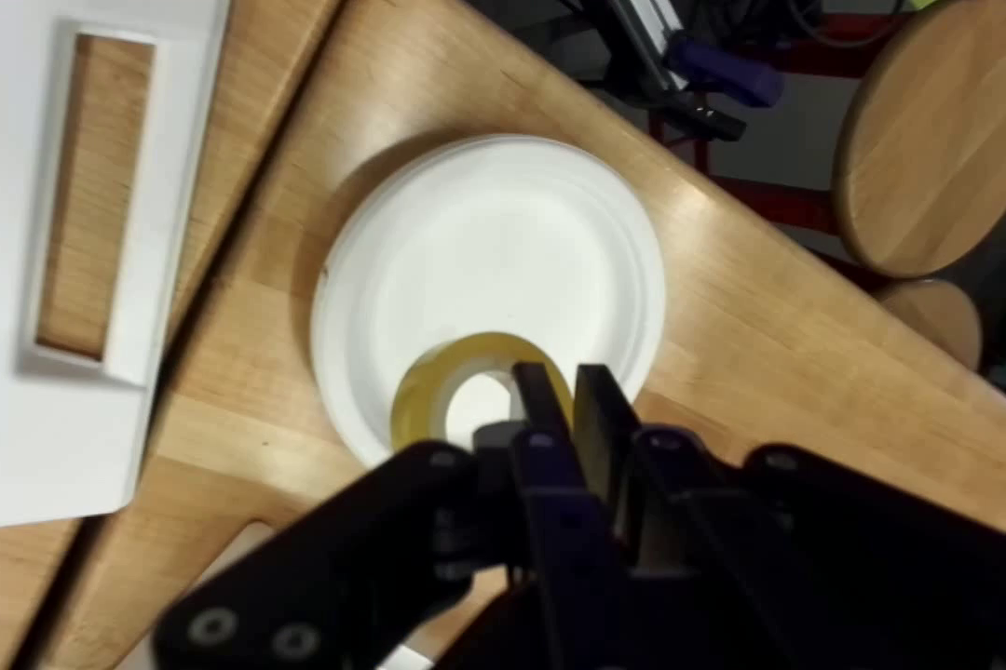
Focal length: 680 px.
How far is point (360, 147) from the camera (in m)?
0.251
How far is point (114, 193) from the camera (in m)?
0.226
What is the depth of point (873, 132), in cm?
79.8
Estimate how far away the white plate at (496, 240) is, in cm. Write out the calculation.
True size ≈ 14.5 cm
Edges: (311, 332), (656, 240)
Size in pixels = √((656 - 311)² + (332 - 240)²) = 357 px
Depth = focal length · true size / size in pixels = 680 · 14.5 / 357 = 27.6 cm
